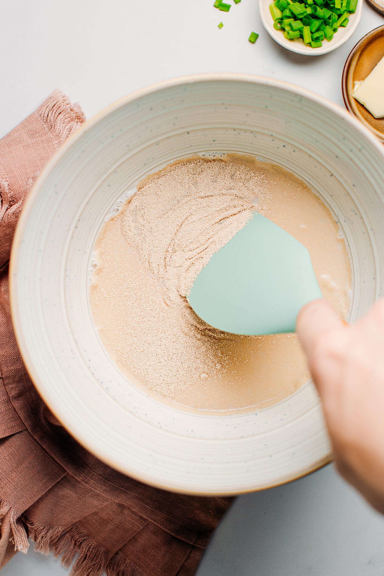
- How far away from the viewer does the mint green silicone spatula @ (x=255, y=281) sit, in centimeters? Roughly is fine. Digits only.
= 27
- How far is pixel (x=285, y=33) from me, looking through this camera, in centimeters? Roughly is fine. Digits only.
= 30
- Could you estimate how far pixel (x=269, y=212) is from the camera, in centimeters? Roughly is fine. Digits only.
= 29
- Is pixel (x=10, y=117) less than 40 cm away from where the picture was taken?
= yes
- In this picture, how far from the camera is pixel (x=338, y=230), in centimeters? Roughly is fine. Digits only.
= 29
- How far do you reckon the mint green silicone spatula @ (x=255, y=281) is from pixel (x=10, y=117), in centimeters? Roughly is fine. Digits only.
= 18
